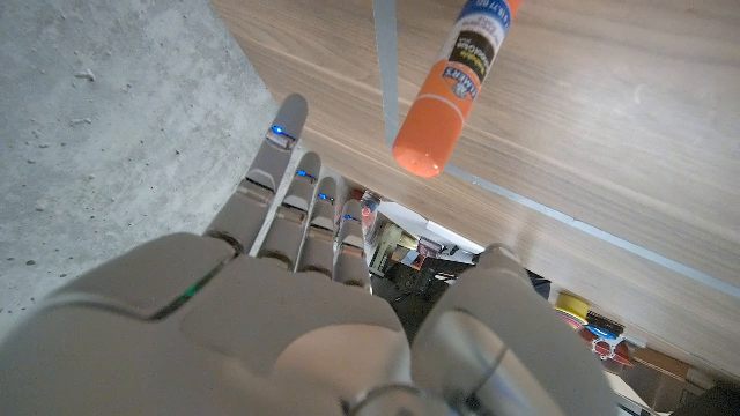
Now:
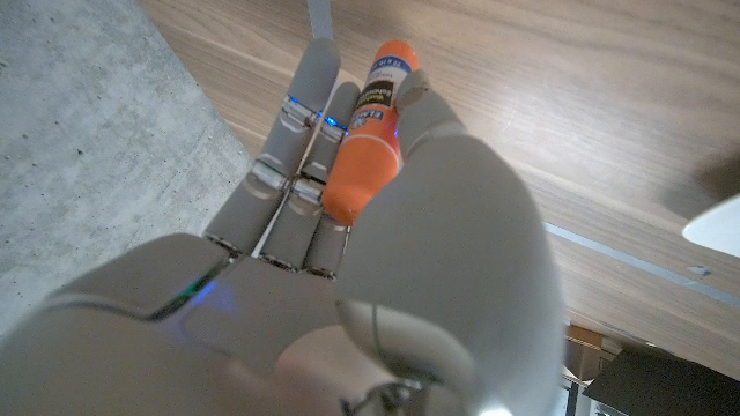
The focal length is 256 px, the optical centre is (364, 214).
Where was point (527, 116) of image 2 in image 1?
[610, 130]
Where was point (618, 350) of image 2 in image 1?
[708, 385]
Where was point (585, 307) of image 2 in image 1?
[669, 334]
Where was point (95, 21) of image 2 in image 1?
[190, 41]
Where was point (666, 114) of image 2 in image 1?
out of view
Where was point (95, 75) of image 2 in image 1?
[189, 87]
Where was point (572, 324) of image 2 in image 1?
[650, 347]
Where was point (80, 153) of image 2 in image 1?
[177, 153]
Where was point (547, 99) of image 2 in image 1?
[637, 115]
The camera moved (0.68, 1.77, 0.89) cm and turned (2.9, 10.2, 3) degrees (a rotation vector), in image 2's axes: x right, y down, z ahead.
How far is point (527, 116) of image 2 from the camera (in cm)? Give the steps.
Same point in image 1: (610, 130)
Lens distortion: small, but non-square pixels can throw off triangulation
Depth by eye ~ 19.2 cm
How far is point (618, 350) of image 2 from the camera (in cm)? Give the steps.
Same point in image 1: (708, 385)
Lens distortion: small, but non-square pixels can throw off triangulation
Depth by eye ~ 85.6 cm
